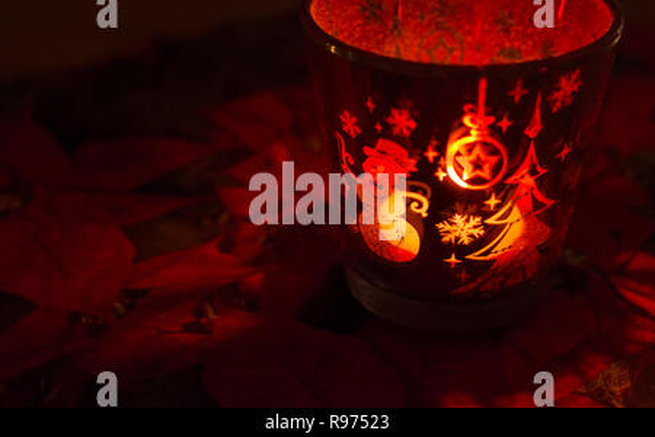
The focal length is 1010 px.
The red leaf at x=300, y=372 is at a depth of two hundred thirty-five millimetres.
